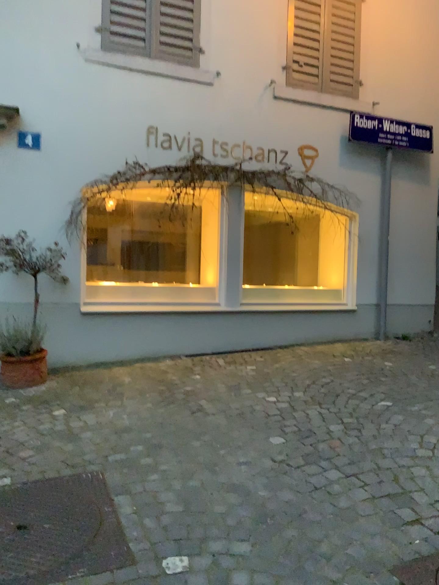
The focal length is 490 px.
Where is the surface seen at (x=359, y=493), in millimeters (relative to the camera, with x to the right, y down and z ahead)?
(683, 1010, 2361)

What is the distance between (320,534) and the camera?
2.06 m

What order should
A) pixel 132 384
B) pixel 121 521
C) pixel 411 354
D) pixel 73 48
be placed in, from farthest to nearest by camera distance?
1. pixel 411 354
2. pixel 73 48
3. pixel 132 384
4. pixel 121 521

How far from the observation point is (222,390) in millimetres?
3852

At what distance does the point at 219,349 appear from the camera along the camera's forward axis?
4.99 metres

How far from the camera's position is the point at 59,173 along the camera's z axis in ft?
14.9

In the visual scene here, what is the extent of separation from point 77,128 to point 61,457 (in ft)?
10.3

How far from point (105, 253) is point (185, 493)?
10.1 feet

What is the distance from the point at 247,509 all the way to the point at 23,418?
178 cm

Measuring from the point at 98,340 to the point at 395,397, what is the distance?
2768 mm

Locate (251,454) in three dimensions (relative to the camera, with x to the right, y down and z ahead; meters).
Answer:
(0.19, 0.96, 2.77)

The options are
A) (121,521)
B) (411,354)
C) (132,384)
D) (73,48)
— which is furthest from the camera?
(411,354)

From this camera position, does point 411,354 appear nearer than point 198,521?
No

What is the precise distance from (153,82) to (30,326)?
268 cm

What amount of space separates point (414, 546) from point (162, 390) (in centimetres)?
224

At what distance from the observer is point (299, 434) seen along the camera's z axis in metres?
3.03

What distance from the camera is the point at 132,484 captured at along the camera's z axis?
243cm

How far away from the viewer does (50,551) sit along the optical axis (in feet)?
6.34

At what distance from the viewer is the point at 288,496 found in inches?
92.1

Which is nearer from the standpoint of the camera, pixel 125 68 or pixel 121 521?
pixel 121 521

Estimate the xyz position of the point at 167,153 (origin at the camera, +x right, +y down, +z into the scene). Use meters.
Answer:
(-0.52, -1.34, 4.90)

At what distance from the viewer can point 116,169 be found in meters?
4.75
